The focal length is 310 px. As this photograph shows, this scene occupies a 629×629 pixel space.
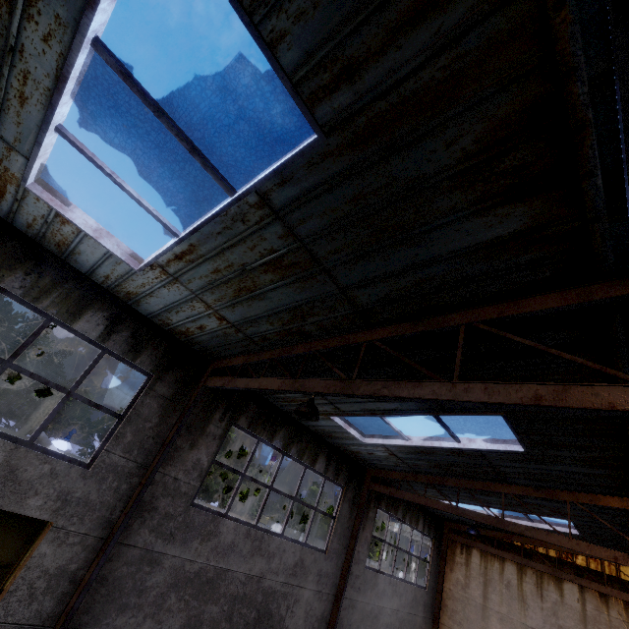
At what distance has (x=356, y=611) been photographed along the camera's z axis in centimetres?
1098

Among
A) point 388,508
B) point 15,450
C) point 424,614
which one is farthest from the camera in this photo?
point 424,614

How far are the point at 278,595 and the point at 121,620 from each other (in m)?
4.26

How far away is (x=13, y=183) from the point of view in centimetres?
486

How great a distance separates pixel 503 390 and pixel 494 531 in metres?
16.6

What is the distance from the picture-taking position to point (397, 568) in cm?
6488

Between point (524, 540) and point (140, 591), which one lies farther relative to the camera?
point (524, 540)

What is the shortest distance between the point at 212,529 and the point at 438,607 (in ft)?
45.1

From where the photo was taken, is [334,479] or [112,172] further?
[334,479]

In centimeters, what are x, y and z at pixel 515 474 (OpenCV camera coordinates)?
(550, 437, 860)

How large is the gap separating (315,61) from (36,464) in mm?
7506

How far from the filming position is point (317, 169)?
3.33 meters

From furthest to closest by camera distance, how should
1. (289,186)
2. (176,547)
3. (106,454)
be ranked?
(176,547) → (106,454) → (289,186)

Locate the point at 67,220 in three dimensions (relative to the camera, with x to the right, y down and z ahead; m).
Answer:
(-4.10, -1.56, 5.22)

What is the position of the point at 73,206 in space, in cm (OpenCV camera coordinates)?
(-396, -177, 516)

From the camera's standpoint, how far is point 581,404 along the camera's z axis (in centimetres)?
289

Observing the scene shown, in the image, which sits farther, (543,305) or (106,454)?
(106,454)

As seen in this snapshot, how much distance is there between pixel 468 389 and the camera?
3619 millimetres

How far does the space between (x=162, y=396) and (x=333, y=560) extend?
27.0 ft

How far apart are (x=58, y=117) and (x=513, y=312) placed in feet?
19.7

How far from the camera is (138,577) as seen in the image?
255 inches

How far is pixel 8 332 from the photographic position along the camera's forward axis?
59.3 ft

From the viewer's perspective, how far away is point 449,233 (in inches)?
137
